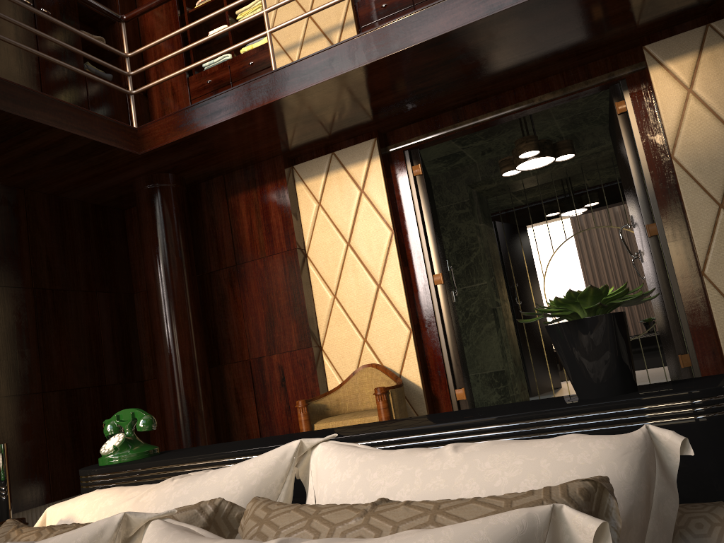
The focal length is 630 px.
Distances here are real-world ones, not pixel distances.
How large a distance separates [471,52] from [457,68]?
154 mm

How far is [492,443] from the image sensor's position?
0.92 m

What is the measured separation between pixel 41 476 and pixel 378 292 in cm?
213

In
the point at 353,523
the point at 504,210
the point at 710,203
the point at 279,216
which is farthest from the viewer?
the point at 504,210

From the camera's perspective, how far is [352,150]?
12.5ft

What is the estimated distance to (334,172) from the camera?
3866 millimetres

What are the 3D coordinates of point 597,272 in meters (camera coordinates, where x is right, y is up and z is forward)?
(1.87, -0.01, 4.98)

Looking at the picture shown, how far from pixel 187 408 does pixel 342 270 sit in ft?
4.00

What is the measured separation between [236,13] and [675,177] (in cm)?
315

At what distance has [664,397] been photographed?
3.33 feet

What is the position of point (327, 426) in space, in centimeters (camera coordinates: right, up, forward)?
(-18, -81, 325)

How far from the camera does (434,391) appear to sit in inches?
143

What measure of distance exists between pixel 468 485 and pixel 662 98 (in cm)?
286

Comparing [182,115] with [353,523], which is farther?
[182,115]

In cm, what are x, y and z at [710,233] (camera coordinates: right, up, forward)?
(165, 18, 297)

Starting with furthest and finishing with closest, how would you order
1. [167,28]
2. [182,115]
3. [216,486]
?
[167,28]
[182,115]
[216,486]

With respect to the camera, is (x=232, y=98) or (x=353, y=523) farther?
(x=232, y=98)

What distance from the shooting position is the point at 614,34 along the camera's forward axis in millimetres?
3109

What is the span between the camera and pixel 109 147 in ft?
11.1

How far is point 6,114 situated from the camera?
9.39ft

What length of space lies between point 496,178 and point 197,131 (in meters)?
2.62

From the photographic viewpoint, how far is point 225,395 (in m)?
3.98
